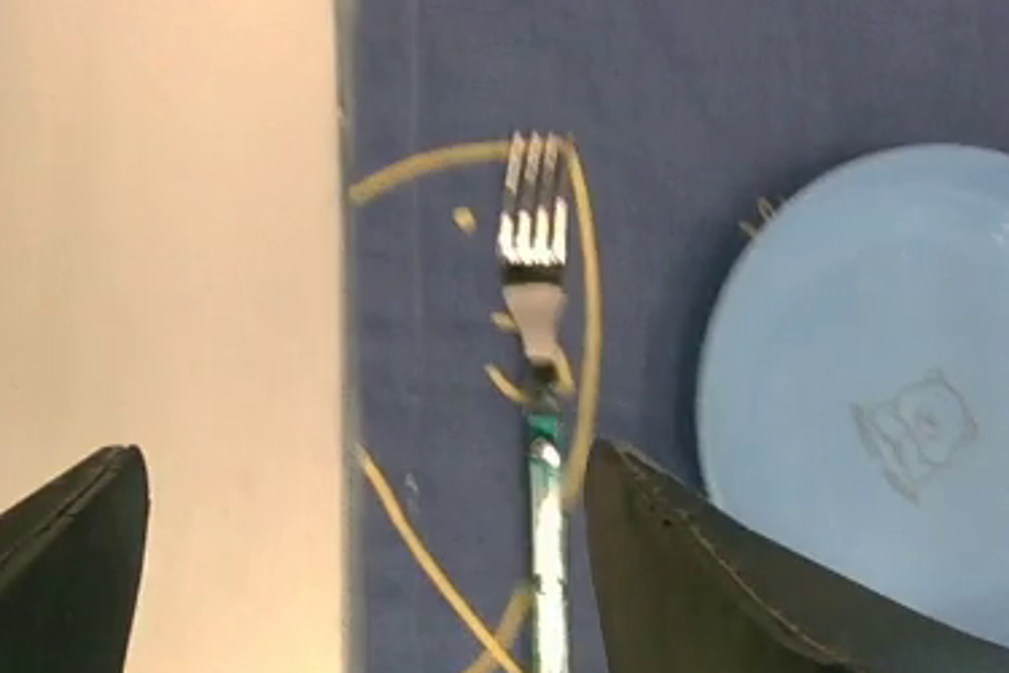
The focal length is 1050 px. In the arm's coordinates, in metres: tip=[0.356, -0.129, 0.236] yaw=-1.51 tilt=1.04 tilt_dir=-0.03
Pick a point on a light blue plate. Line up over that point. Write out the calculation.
Light blue plate: pixel (948, 405)
Going straight down, the gripper lands at: (279, 496)
Error right in the image ≈ 0.251 m
Error up in the image ≈ 0.034 m
Image right, in the arm's axes = (cos(yaw), sin(yaw)) = (cos(-1.51), sin(-1.51)) = (0.061, -0.998)
Image up, in the arm's axes = (-sin(yaw), cos(yaw)) = (0.998, 0.061)
Move = error right × image right + error up × image up = 0.251 × (0.061, -0.998) + 0.034 × (0.998, 0.061) = (0.049, -0.248) m
Goal = tip + move = (0.356, -0.129) + (0.049, -0.248) = (0.405, -0.377) m
Length of the move = √(0.049² + (-0.248)²) = 0.253 m
Already lined up (within 0.02 m)? 0.253 ≥ 0.02, so no
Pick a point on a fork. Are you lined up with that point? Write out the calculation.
Fork: pixel (536, 208)
Going straight down, the gripper lands at: (279, 496)
Error right in the image ≈ 0.092 m
Error up in the image ≈ 0.104 m
Image right, in the arm's axes = (cos(yaw), sin(yaw)) = (cos(-1.51), sin(-1.51)) = (0.061, -0.998)
Image up, in the arm's axes = (-sin(yaw), cos(yaw)) = (0.998, 0.061)
Move = error right × image right + error up × image up = 0.092 × (0.061, -0.998) + 0.104 × (0.998, 0.061) = (0.109, -0.085) m
Goal = tip + move = (0.356, -0.129) + (0.109, -0.085) = (0.465, -0.214) m
Length of the move = √(0.109² + (-0.085)²) = 0.138 m
Lined up (within 0.02 m)? 0.138 ≥ 0.02, so no
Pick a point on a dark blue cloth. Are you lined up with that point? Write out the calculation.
Dark blue cloth: pixel (727, 39)
Going straight down, the gripper lands at: (279, 496)
Error right in the image ≈ 0.167 m
Error up in the image ≈ 0.171 m
Image right, in the arm's axes = (cos(yaw), sin(yaw)) = (cos(-1.51), sin(-1.51)) = (0.061, -0.998)
Image up, in the arm's axes = (-sin(yaw), cos(yaw)) = (0.998, 0.061)
Move = error right × image right + error up × image up = 0.167 × (0.061, -0.998) + 0.171 × (0.998, 0.061) = (0.181, -0.156) m
Goal = tip + move = (0.356, -0.129) + (0.181, -0.156) = (0.537, -0.285) m
Length of the move = √(0.181² + (-0.156)²) = 0.239 m
Lined up (within 0.02 m)? 0.239 ≥ 0.02, so no
